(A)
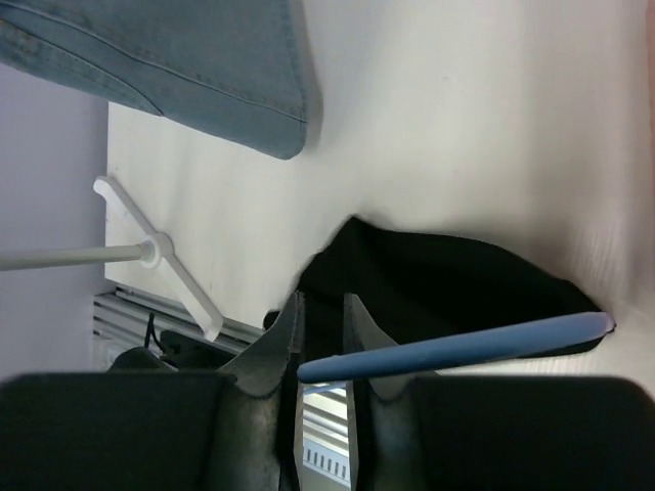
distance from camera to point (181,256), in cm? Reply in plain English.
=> Roughly 64.5 cm.
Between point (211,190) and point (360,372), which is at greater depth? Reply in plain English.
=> Point (211,190) is the more distant one.
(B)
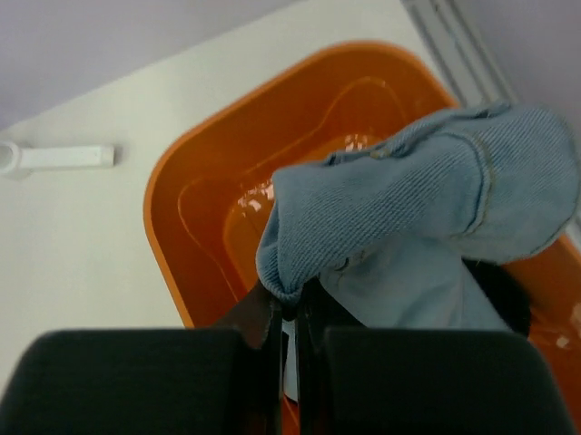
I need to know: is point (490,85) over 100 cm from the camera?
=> no
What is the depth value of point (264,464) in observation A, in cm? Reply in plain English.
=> Roughly 6.1 cm.
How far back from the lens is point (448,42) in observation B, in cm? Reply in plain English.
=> Around 49.1 cm.
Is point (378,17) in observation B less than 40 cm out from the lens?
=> no
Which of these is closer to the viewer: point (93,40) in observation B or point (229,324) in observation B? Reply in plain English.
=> It looks like point (229,324) in observation B is nearer.
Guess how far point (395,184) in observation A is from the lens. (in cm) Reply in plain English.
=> Roughly 45.6 cm from the viewpoint.
